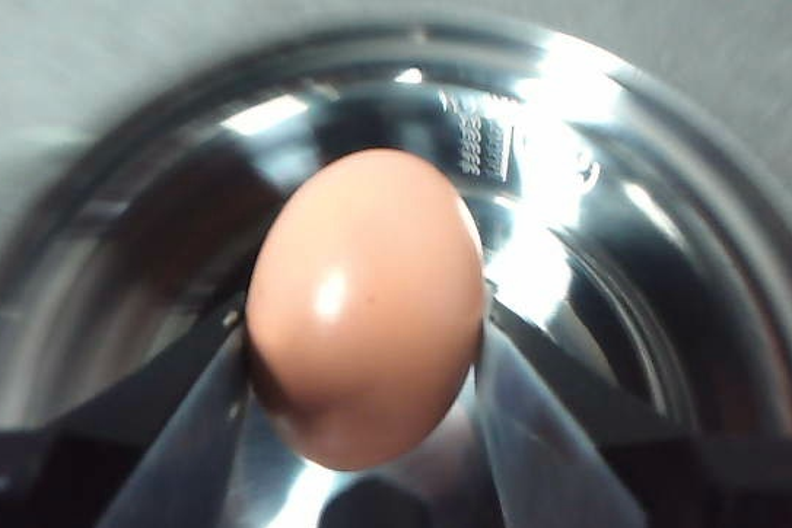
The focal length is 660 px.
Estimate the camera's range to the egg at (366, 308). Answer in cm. 10.0 centimetres
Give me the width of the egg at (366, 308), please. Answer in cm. 4.1 centimetres
